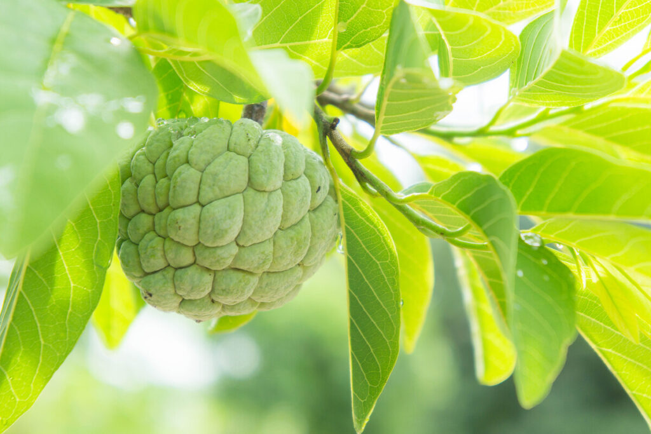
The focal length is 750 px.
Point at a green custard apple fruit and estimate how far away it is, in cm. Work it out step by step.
Position in the image: (222, 217)
Edge pixels: (121, 225), (337, 208)
Span in pixels = √((337 − 121)² + (225 − 208)²) = 217 px
Actual span ≈ 7.5 cm
Depth = focal length × actual span / span in pixels = 750 × 7.5 / 217 = 25.9 cm
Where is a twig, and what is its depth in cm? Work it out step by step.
Position in the image: (383, 187)
Edge pixels: (314, 117), (486, 248)
Span in pixels = √((486 − 314)² + (248 − 117)²) = 216 px
Actual span ≈ 7.7 cm
Depth = focal length × actual span / span in pixels = 750 × 7.7 / 216 = 26.7 cm
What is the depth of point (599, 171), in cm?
21.8
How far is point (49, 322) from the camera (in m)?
0.26
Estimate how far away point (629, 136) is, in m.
0.31
